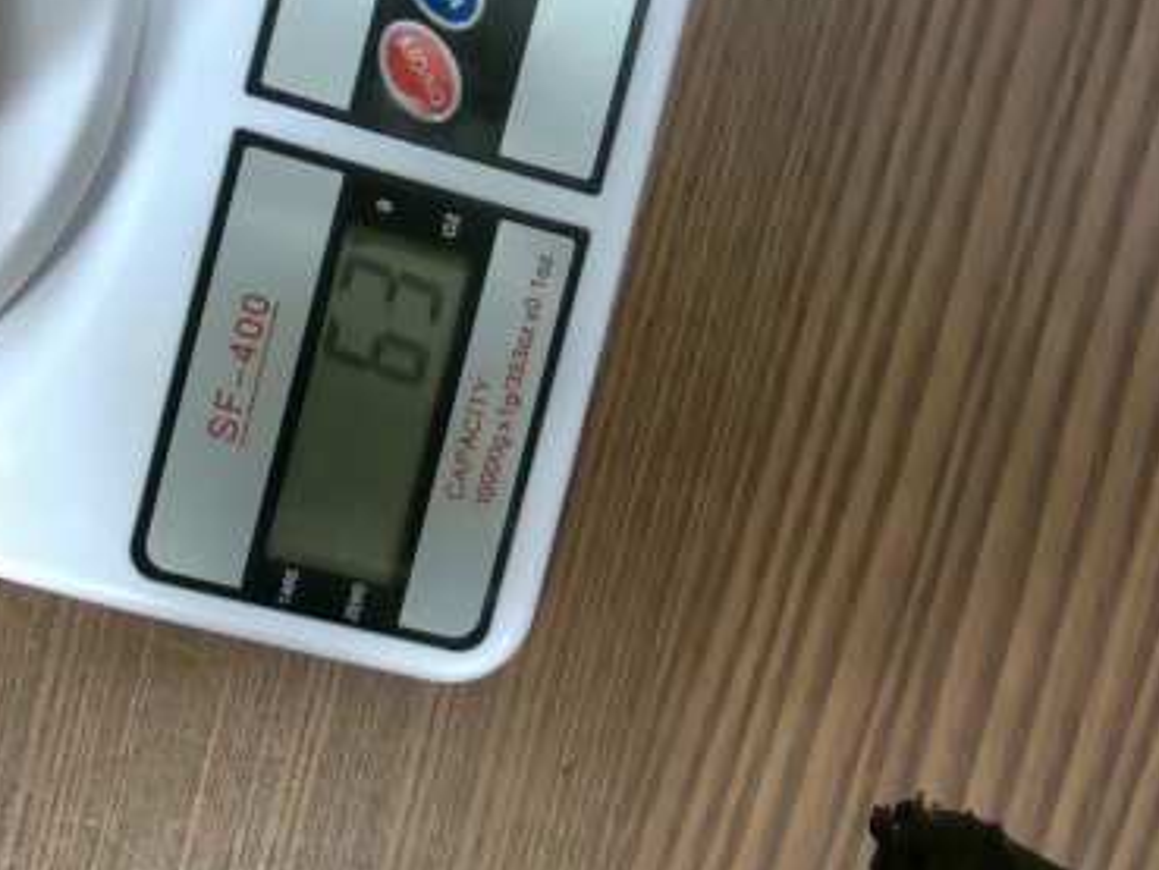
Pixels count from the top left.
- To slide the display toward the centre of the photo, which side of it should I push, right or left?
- left
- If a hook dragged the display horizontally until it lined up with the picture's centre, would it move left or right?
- right
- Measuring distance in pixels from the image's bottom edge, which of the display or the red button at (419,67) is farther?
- the red button
